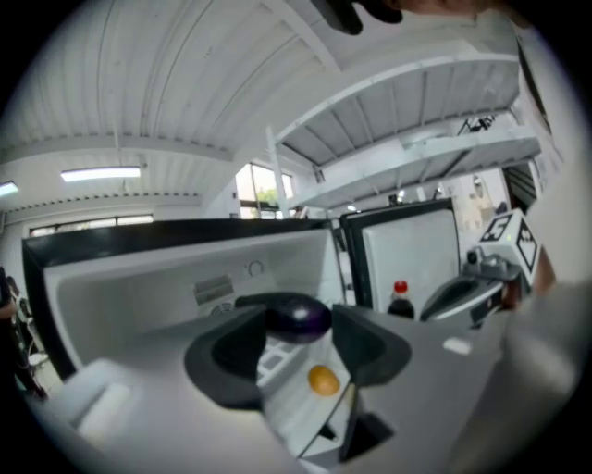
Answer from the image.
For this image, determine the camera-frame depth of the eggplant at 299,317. It's about 9 cm away.
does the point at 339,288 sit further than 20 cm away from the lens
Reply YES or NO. YES
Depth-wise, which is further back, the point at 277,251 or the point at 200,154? The point at 200,154 is farther.
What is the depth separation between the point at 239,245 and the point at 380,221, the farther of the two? It's 14 cm deeper.
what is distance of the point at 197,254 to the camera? Around 10 cm.
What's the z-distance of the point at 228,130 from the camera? 155 cm or so.
